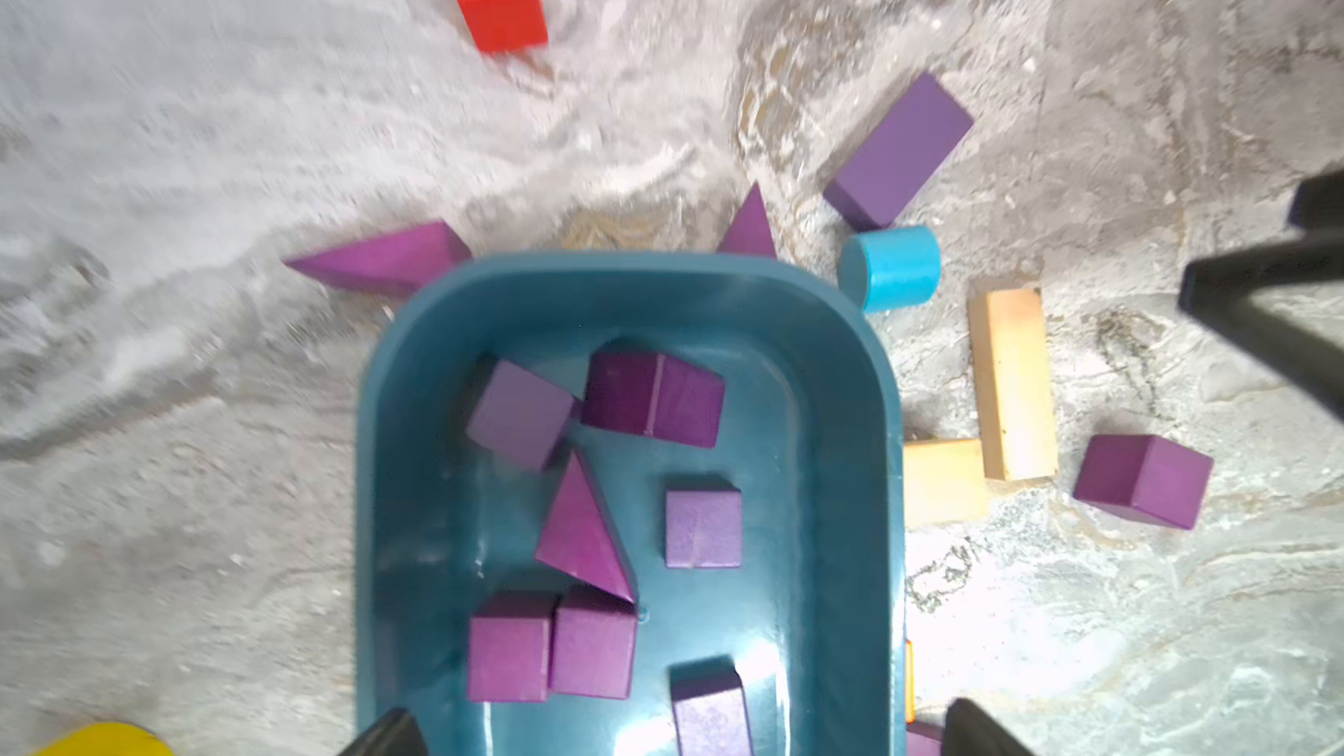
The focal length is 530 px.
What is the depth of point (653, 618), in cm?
21.9
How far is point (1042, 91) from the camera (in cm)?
23.3
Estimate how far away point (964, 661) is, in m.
0.231
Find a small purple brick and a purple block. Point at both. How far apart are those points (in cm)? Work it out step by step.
Small purple brick: pixel (713, 729), depth ≈ 20.7 cm
Purple block: pixel (885, 173), depth ≈ 21.3 cm
Difference in the image plane ≈ 21.9 cm
Depth difference = 21.3 - 20.7 = 0.6 cm
Distance = √(difference in the image plane² + depth difference²) = √(21.9² + 0.6²) = 21.9 cm
